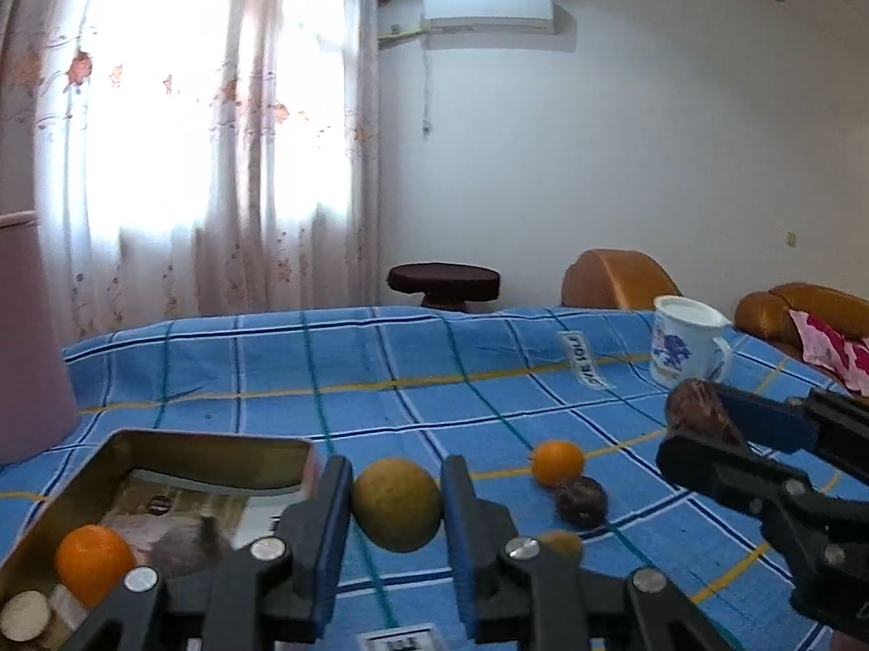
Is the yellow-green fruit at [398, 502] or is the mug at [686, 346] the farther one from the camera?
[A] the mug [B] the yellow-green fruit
A
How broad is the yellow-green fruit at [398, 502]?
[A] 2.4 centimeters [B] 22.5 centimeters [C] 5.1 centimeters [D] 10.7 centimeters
A
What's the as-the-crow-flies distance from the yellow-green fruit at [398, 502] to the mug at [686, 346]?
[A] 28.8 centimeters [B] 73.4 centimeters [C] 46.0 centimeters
C
